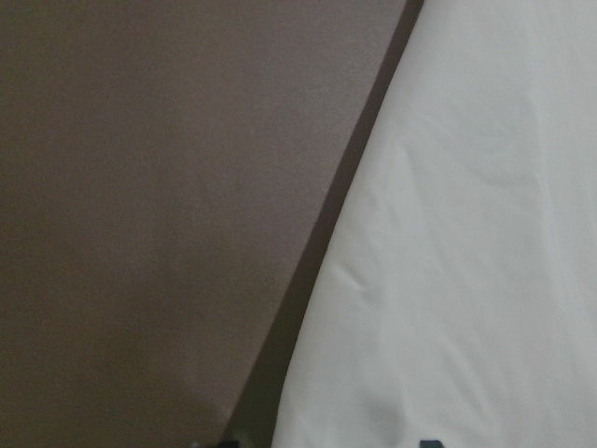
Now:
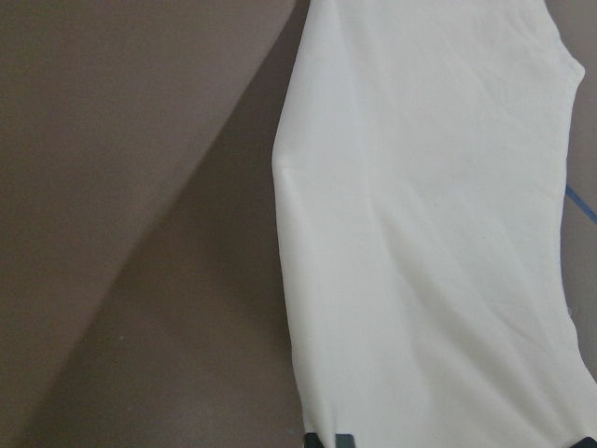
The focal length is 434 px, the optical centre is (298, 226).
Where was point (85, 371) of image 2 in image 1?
out of view
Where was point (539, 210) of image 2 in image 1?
out of view
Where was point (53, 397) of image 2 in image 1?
out of view
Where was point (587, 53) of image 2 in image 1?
out of view
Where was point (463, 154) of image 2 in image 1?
out of view
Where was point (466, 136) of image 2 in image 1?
out of view
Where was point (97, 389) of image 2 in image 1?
out of view
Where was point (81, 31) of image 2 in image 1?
out of view
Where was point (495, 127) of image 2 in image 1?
out of view
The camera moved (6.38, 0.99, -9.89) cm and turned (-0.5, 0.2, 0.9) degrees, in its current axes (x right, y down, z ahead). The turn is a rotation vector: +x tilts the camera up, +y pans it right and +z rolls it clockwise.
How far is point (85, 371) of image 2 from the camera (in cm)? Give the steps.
Same point in image 1: out of view, so can't triangulate
Depth ≈ 22.8 cm
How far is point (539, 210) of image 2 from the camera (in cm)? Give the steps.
Same point in image 1: out of view, so can't triangulate
Depth ≈ 42.9 cm
